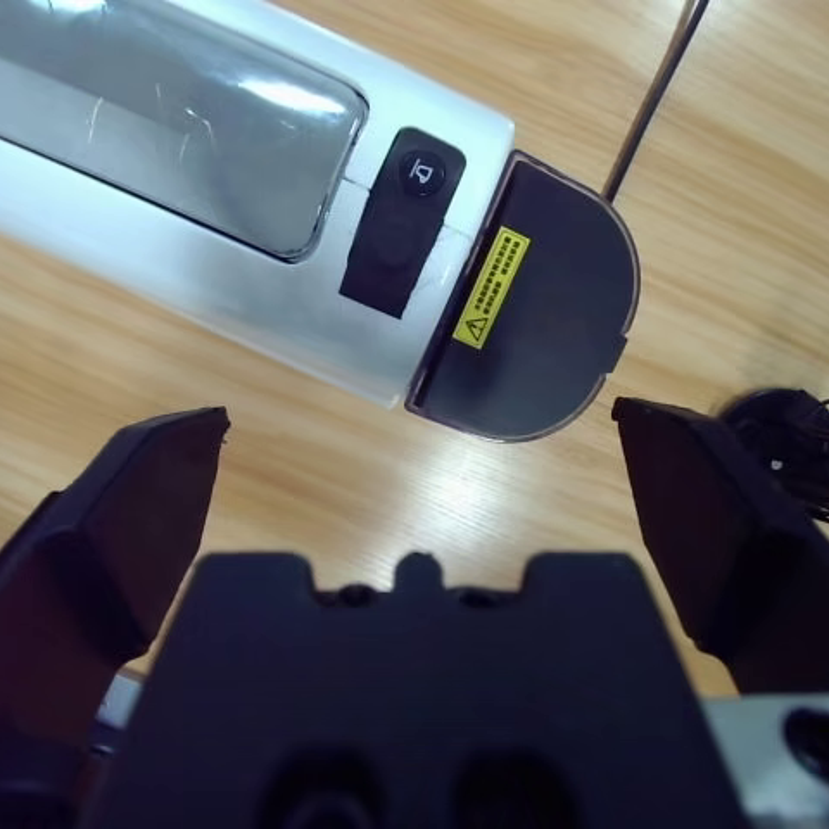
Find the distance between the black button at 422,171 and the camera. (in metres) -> About 0.139 m
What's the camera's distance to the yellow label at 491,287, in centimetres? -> About 19.6 cm
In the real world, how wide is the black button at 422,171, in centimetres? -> About 1.2 cm
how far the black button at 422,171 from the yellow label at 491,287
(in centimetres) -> About 6.5 cm
